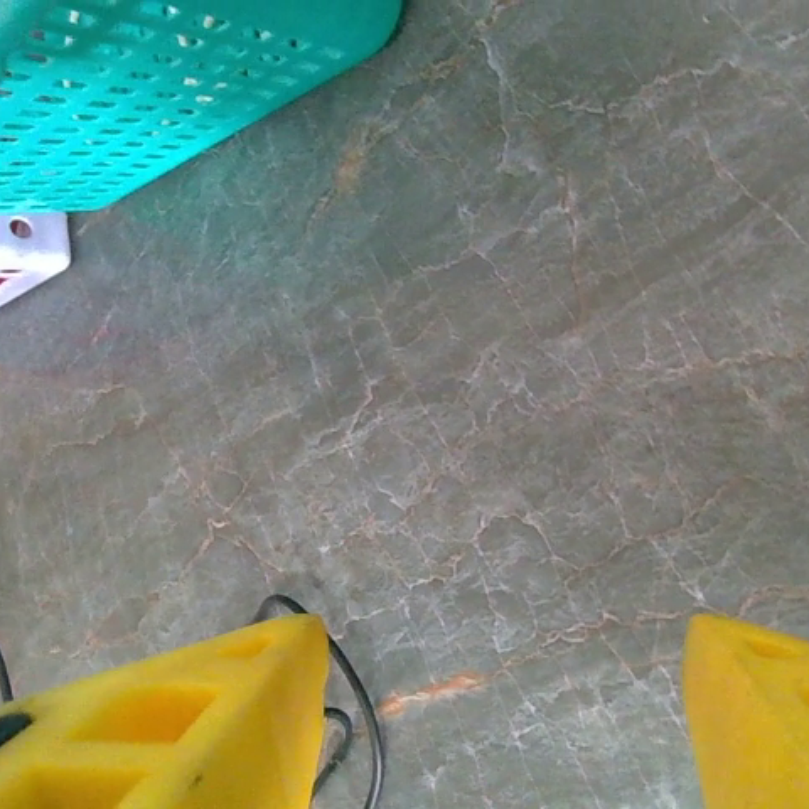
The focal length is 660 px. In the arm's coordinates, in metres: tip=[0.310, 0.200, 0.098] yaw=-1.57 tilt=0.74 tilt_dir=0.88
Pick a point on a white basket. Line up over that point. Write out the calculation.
White basket: at (9, 253)
Where the gripper would land: (695, 541)
Gap right in the image ≈ -0.299 m
Gap up in the image ≈ 0.100 m
Image right, in the arm's axes = (cos(yaw), sin(yaw)) = (cos(-1.57), sin(-1.57)) = (0.001, -1.000)
Image up, in the arm's axes = (-sin(yaw), cos(yaw)) = (1.000, 0.001)
Move = gap right × image right + gap up × image up = -0.299 × (0.001, -1.000) + 0.100 × (1.000, 0.001) = (0.100, 0.299) m
Goal = tip + move = (0.310, 0.200) + (0.100, 0.299) = (0.410, 0.499) m
Distance to move = √(0.100² + 0.299²) = 0.315 m
Already lined up (within 0.02 m)? 0.315 ≥ 0.02, so no
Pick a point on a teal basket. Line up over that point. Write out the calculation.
Teal basket: at (86, 96)
Where the gripper would land: (695, 541)
Gap right in the image ≈ -0.139 m
Gap up in the image ≈ 0.116 m
Image right, in the arm's axes = (cos(yaw), sin(yaw)) = (cos(-1.57), sin(-1.57)) = (0.001, -1.000)
Image up, in the arm's axes = (-sin(yaw), cos(yaw)) = (1.000, 0.001)
Move = gap right × image right + gap up × image up = -0.139 × (0.001, -1.000) + 0.116 × (1.000, 0.001) = (0.116, 0.139) m
Goal = tip + move = (0.310, 0.200) + (0.116, 0.139) = (0.426, 0.339) m
Distance to move = √(0.116² + 0.139²) = 0.181 m
Already lined up (within 0.02 m)? 0.181 ≥ 0.02, so no
